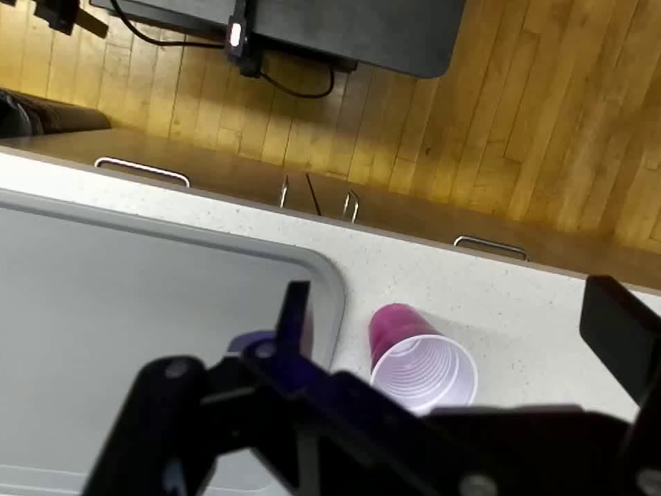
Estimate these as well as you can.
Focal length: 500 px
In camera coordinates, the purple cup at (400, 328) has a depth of 17 inches.
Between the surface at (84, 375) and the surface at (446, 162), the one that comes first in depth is the surface at (84, 375).
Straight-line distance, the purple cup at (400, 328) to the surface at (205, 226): 8 inches.
